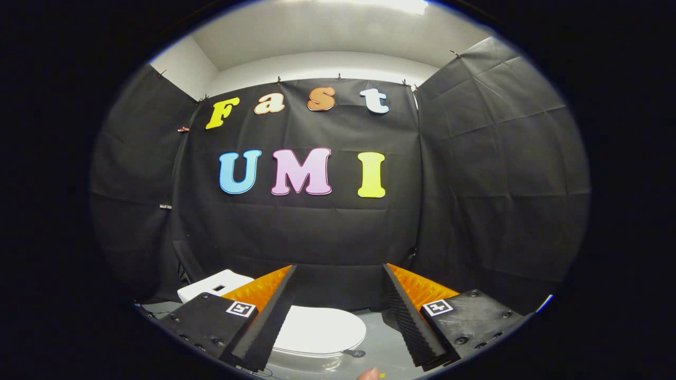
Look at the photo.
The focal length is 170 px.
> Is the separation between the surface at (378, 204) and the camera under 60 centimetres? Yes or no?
No
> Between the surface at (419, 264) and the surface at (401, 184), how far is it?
The distance is about 64 centimetres.
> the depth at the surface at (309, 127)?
Roughly 101 centimetres from the viewpoint.
